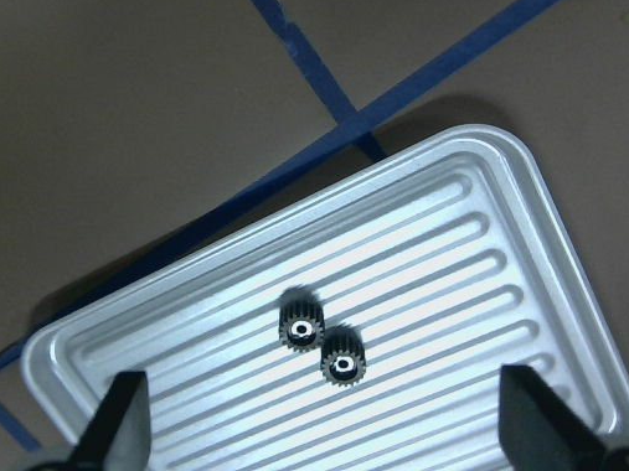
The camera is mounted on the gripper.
how wide would u say the small black toothed bearing gear at [343, 365] is
No need to be exact. 20 mm
Work out how far the small black toothed bearing gear at [343, 365] is from the camera's viewpoint. No need to be exact. 277 mm
